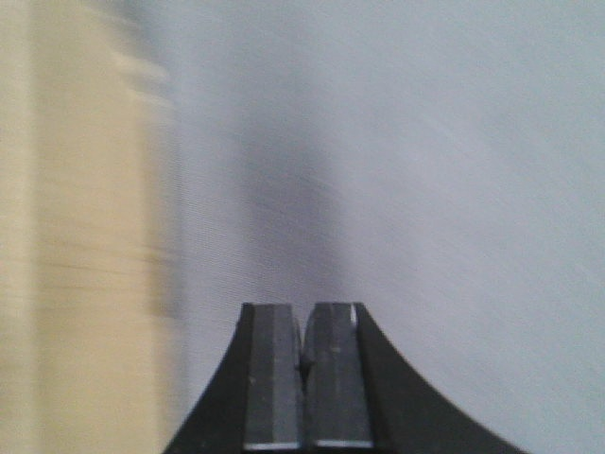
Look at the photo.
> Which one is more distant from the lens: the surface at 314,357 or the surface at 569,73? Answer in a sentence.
In this photo, of the surface at 314,357 and the surface at 569,73, the more distant one is the surface at 569,73.
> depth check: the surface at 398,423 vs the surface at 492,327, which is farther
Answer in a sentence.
Comparing the surface at 398,423 with the surface at 492,327, the object at greater depth is the surface at 492,327.
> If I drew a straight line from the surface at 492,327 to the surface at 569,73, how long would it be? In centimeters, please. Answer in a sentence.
The vector from the surface at 492,327 to the surface at 569,73 has a length of 17 centimetres.
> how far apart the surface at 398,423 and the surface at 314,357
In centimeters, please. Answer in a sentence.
The surface at 314,357 lies at a distance from the surface at 398,423 of about 3 centimetres.
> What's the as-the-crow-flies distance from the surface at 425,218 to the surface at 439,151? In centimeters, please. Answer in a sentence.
As the crow flies, the surface at 425,218 to the surface at 439,151 is 4 centimetres.
